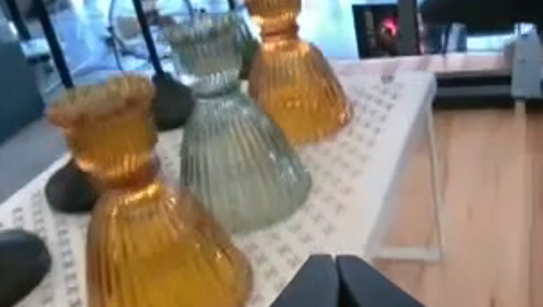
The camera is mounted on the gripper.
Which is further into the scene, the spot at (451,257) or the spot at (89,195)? spot at (451,257)
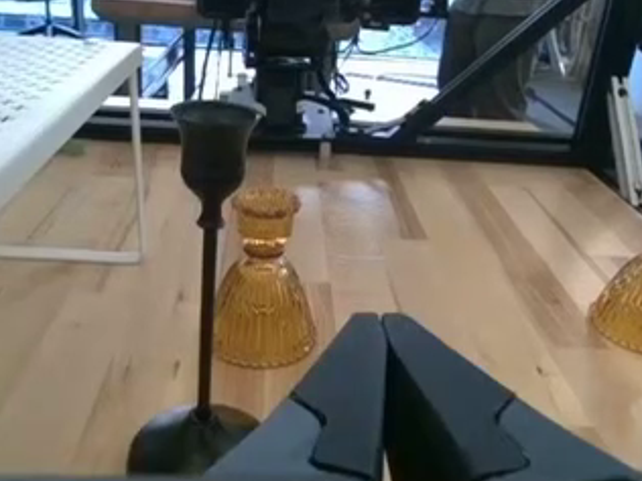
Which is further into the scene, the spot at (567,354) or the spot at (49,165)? spot at (49,165)
